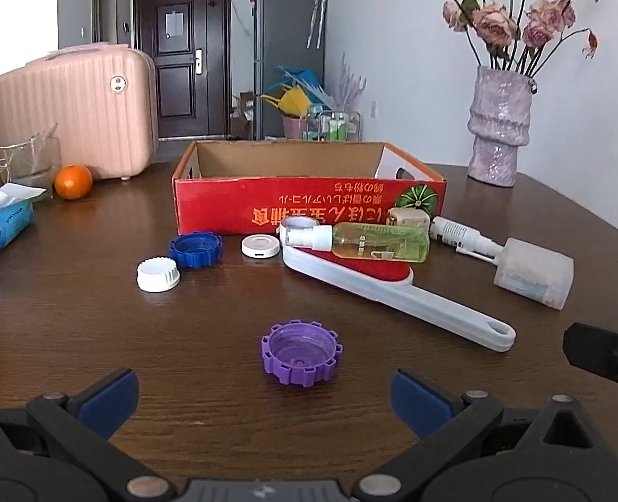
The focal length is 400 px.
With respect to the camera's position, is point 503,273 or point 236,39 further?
point 236,39

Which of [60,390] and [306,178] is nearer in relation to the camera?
[60,390]

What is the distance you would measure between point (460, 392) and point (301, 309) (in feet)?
0.493

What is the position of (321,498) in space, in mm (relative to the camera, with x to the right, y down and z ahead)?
(3, 39, 54)

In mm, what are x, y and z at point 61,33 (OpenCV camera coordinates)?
(-1737, -1639, 2155)

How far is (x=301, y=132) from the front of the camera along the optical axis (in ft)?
8.944

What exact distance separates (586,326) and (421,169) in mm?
438

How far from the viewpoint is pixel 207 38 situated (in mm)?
4234

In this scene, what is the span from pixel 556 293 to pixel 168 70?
16.254ft

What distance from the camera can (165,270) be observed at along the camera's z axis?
1.161 ft

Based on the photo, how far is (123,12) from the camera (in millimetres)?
3530

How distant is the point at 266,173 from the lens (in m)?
0.665

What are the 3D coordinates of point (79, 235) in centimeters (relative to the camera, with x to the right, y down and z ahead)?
(-29.3, -2.3, 44.9)

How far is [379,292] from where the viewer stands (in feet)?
1.126

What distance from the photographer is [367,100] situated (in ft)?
7.005

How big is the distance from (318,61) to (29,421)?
3.367 m

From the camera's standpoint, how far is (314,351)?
27.9 cm

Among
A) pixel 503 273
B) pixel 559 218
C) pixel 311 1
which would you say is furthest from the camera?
pixel 311 1

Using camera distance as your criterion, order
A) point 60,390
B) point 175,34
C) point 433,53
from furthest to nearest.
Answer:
point 175,34
point 433,53
point 60,390

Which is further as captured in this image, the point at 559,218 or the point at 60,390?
the point at 559,218

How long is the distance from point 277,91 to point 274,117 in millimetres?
257

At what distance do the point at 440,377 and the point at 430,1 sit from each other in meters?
1.559

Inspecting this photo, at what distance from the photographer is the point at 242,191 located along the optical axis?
437mm
